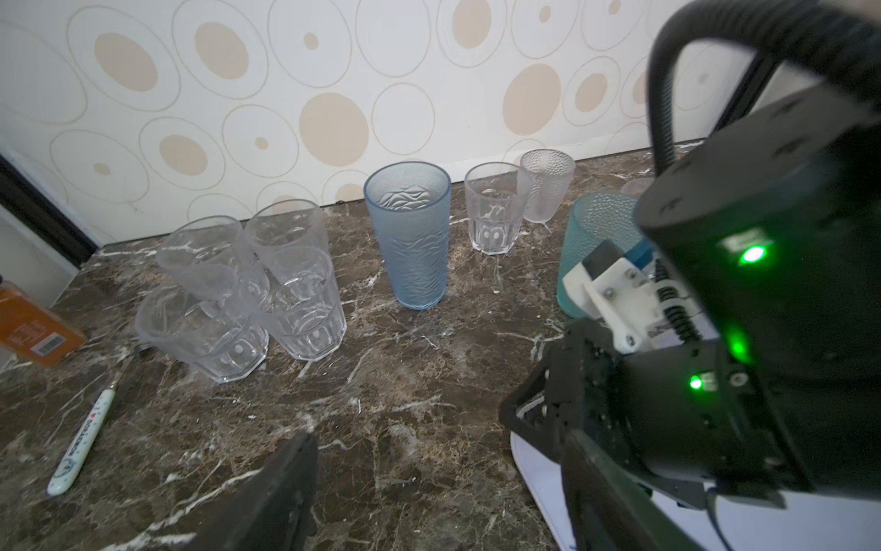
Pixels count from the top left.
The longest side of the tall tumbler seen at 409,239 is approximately 15.3 cm.
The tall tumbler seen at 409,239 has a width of 7.2 cm.
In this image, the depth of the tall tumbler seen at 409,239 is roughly 28.8 cm.
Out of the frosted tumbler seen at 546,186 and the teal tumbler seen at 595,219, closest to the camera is the teal tumbler.
